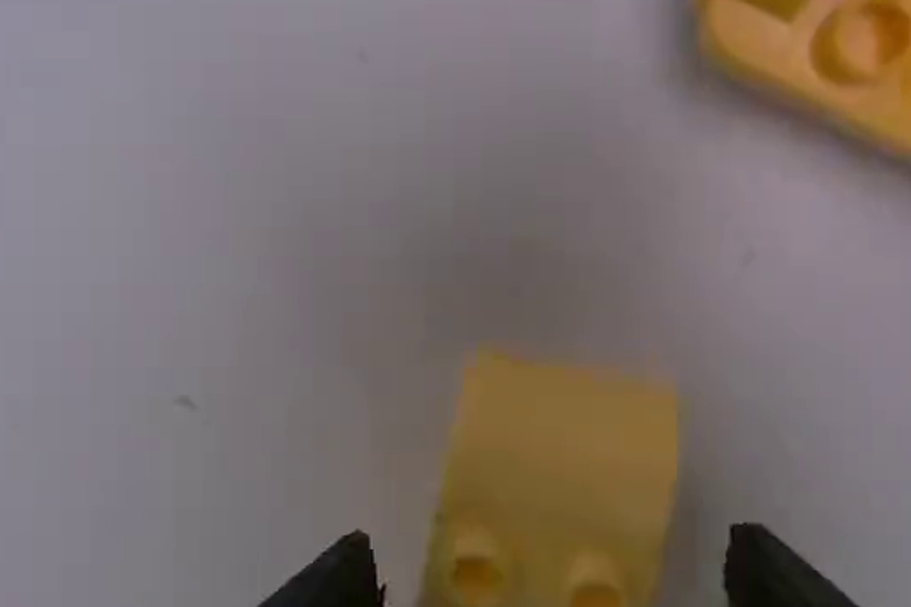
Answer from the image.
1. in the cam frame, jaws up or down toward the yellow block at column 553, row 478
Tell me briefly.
Should be up.
